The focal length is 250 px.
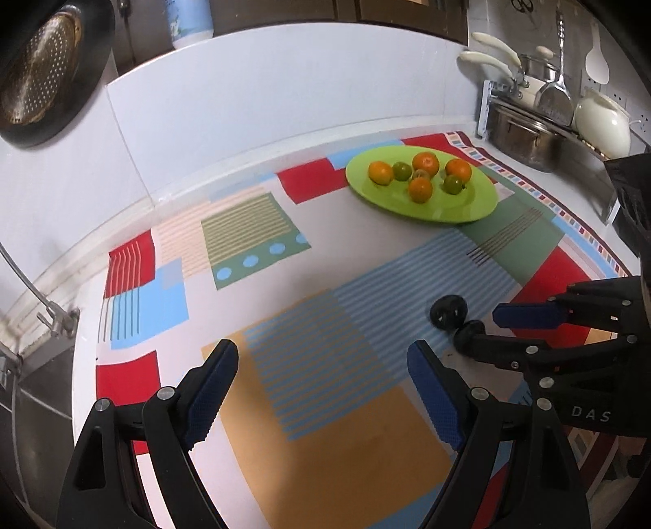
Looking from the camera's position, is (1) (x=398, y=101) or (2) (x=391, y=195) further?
(1) (x=398, y=101)

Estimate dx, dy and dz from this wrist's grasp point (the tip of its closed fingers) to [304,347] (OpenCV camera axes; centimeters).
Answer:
(-1.3, 1.9, 5.2)

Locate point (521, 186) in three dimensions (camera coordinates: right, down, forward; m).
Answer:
(0.347, -0.157, 0.314)

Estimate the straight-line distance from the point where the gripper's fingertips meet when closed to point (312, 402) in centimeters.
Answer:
5.7

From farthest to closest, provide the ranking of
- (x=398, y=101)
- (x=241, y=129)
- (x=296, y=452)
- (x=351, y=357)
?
(x=398, y=101), (x=241, y=129), (x=351, y=357), (x=296, y=452)

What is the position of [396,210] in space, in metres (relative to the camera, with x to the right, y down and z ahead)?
(0.078, -0.068, 0.250)

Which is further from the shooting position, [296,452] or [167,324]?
[167,324]

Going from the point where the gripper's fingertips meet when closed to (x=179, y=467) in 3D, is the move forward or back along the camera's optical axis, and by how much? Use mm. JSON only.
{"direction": "back", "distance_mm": 91}

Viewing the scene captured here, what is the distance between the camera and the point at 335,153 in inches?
14.17

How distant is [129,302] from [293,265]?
20.1 centimetres

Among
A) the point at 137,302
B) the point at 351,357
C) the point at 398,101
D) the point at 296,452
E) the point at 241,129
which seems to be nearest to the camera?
the point at 296,452

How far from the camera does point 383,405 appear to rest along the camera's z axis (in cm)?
14.8

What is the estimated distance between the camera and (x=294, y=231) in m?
0.27

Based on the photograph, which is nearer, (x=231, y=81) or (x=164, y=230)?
(x=231, y=81)

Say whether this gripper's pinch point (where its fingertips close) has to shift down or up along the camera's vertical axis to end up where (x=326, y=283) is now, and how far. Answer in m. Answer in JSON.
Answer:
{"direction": "up", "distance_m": 0.028}

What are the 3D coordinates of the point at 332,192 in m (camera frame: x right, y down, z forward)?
(0.013, -0.109, 0.316)

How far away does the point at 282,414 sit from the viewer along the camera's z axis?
0.15 metres

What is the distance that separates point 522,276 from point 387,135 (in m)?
0.32

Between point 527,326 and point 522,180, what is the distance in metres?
0.38

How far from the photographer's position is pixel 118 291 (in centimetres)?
23.3

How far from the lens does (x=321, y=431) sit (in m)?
0.14

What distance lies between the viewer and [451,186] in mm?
281

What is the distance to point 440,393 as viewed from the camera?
7.4 centimetres

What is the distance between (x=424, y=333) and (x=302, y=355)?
9.5cm

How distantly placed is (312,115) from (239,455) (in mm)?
407

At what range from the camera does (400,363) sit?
0.17 m

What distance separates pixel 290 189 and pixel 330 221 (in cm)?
9.4
